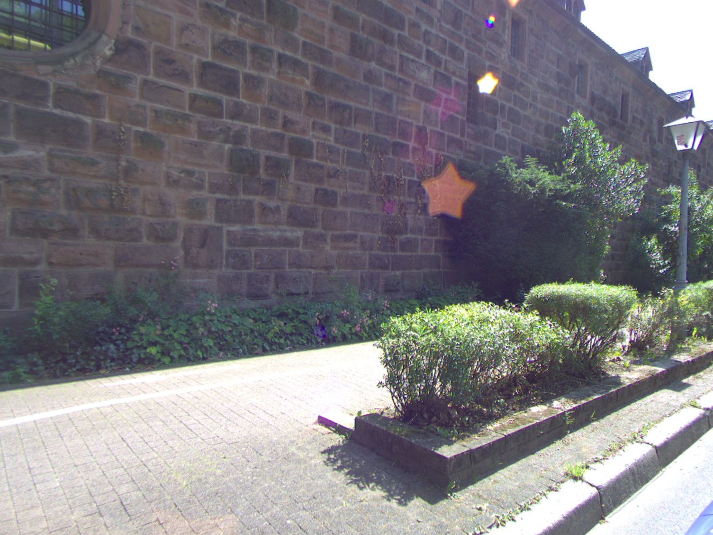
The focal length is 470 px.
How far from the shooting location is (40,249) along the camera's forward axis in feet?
19.5

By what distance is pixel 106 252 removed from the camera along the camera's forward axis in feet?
21.1

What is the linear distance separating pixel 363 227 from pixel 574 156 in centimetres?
560

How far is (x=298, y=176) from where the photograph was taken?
8.46m

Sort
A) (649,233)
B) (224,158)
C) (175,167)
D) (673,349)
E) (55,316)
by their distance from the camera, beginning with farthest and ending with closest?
(649,233), (224,158), (175,167), (673,349), (55,316)

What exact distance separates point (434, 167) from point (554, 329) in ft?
21.7

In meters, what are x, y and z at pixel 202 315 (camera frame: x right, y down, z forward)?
(-2.06, 0.61, 6.26)

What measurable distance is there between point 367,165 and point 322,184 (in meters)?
1.19

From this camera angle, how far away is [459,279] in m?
11.8

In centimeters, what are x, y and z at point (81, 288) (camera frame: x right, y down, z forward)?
(-364, 26, 619)

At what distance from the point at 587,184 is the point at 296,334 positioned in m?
9.57

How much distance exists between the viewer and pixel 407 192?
10431mm

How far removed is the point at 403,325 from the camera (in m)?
8.29

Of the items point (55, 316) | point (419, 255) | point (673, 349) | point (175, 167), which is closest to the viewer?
point (55, 316)

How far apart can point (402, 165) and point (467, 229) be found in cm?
229

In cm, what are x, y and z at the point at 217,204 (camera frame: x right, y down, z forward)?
(-220, -97, 744)

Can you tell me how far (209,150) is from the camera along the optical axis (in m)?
7.31

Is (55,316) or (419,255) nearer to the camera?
(55,316)

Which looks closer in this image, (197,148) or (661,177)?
(197,148)

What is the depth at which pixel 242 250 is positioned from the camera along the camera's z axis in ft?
25.5

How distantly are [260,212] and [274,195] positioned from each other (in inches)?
15.6

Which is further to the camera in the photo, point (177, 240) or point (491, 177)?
point (491, 177)

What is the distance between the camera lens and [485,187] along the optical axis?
434 inches
